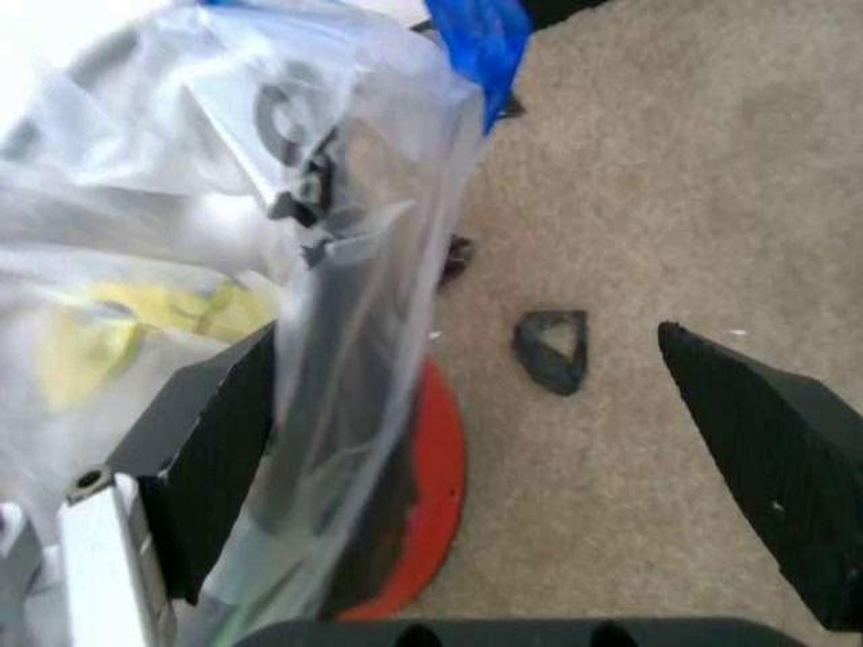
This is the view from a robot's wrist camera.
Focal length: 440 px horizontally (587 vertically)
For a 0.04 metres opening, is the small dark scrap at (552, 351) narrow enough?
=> No
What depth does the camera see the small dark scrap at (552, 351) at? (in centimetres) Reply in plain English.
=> The small dark scrap at (552, 351) appears at a camera distance of 37.0 centimetres.
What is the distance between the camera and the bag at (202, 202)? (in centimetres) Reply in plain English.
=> Seen from the camera, the bag at (202, 202) lies at a depth of 13.2 centimetres.
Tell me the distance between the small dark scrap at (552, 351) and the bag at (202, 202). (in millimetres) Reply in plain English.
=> The 3D distance between the small dark scrap at (552, 351) and the bag at (202, 202) comes to 297 millimetres.
